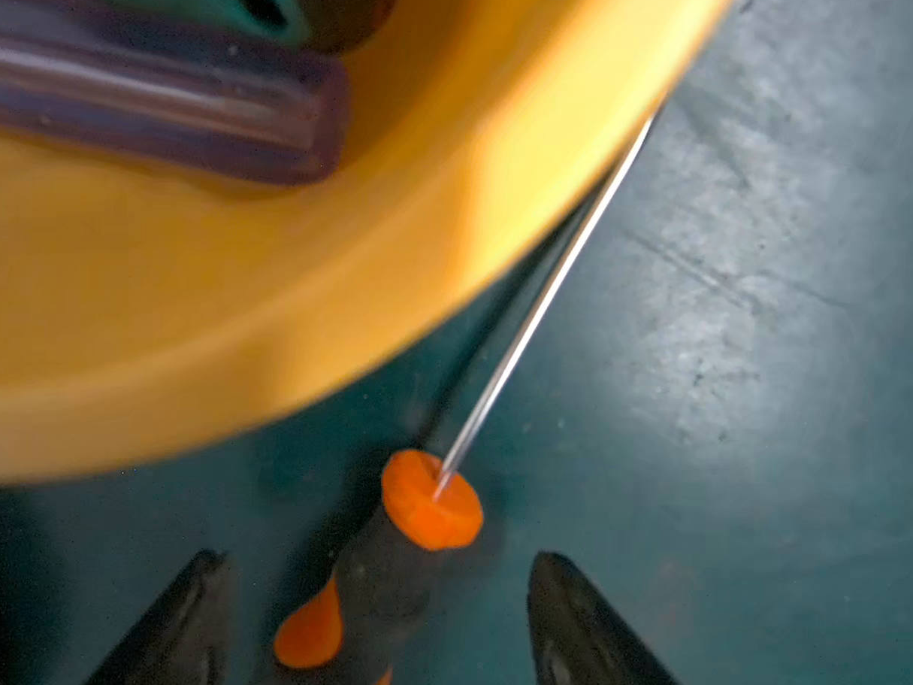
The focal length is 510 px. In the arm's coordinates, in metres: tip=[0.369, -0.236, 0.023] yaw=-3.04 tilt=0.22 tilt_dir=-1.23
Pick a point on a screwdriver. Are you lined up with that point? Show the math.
Screwdriver: at (373, 599)
Going straight down, the gripper lands at: (388, 583)
Gap right in the picture ≈ -0.003 m
Gap up in the picture ≈ 0.002 m
Picture right, in the arm's axes = (cos(yaw), sin(yaw)) = (cos(-3.04), sin(-3.04)) = (-0.995, -0.101)
Picture up, in the arm's axes = (-sin(yaw), cos(yaw)) = (0.101, -0.995)
Move = gap right × picture right + gap up × picture up = -0.003 × (-0.995, -0.101) + 0.002 × (0.101, -0.995) = (0.003, -0.002) m
Target = tip + move = (0.369, -0.236) + (0.003, -0.002) = (0.372, -0.238) m
Length of the move = √(0.003² + (-0.002)²) = 0.004 m
Lined up (within 0.02 m)? 0.004 < 0.02, so yes
